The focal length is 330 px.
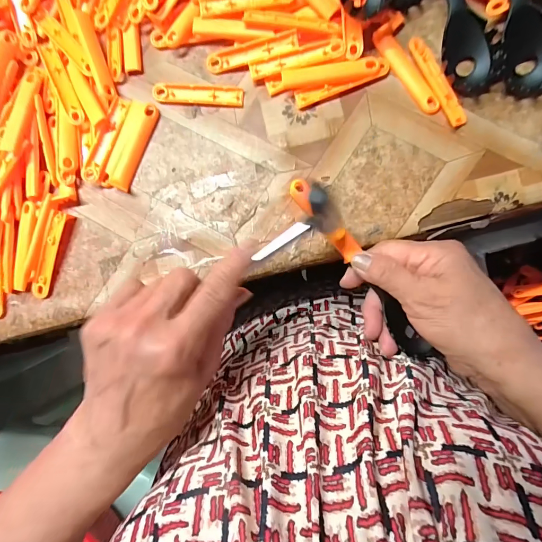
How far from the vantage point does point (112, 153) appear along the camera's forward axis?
0.929 ft

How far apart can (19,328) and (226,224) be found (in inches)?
8.03

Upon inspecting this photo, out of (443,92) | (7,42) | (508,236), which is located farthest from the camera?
(508,236)

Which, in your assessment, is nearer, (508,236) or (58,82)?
(58,82)

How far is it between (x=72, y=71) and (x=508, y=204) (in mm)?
368

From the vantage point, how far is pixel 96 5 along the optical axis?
0.280m

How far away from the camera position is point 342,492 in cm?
16.3

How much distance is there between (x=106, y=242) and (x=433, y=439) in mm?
277

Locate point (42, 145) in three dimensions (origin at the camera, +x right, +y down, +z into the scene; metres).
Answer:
(-0.194, -0.107, 0.284)

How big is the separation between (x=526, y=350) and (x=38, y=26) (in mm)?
446

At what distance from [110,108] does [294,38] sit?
0.162 m

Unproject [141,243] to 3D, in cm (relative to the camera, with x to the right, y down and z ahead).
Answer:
(-11.0, -2.3, 28.4)

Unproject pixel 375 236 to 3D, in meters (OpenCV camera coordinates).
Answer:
(0.083, -0.027, 0.265)

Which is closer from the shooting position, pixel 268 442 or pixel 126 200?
pixel 268 442

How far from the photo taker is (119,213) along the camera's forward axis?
0.286 m

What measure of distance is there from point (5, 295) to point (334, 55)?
34.1 centimetres

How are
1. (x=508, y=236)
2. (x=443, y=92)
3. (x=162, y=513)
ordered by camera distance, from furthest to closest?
(x=508, y=236) > (x=443, y=92) > (x=162, y=513)

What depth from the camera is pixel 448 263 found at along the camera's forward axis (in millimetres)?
220

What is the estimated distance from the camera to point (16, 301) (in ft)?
0.967

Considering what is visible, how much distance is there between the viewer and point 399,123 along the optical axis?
10.39 inches

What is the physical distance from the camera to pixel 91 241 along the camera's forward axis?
28.9cm

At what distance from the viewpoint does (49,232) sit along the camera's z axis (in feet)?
0.929

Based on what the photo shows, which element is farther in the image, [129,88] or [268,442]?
[129,88]
